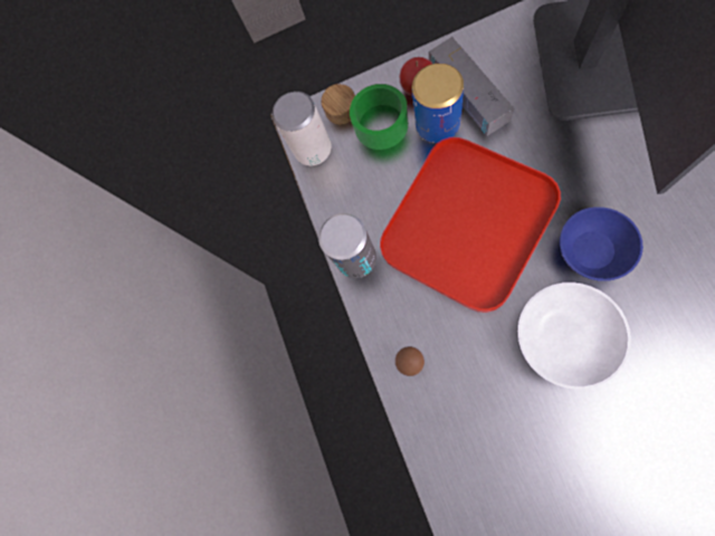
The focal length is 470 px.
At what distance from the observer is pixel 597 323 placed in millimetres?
668

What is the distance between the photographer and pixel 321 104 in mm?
801

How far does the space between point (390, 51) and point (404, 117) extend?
1.267 meters

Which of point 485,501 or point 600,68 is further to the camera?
point 600,68

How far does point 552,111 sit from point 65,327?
786 millimetres

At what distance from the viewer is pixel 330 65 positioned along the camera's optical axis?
1892 millimetres

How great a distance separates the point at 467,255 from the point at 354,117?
11.21 inches

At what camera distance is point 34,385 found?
547mm

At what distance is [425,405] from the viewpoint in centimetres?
68.6

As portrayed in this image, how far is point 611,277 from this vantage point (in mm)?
661

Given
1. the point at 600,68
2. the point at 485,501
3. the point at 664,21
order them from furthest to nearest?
1. the point at 600,68
2. the point at 485,501
3. the point at 664,21

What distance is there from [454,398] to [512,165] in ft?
1.216

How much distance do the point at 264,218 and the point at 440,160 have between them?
1.114m

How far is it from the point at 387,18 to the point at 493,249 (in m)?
1.533

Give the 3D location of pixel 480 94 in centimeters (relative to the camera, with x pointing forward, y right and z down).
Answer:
(75.1, 19.6, -27.6)

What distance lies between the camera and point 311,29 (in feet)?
6.391

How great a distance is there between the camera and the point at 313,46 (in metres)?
1.926

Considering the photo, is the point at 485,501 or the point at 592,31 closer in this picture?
the point at 485,501

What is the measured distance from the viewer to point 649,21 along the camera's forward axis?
1.914ft

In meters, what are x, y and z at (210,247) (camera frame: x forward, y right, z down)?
(1.781, -0.552, -0.078)

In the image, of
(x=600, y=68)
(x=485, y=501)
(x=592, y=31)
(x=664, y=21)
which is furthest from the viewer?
(x=600, y=68)

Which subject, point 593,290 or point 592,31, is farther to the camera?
point 592,31

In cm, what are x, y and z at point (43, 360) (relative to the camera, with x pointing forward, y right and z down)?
(57.6, -38.2, 11.2)
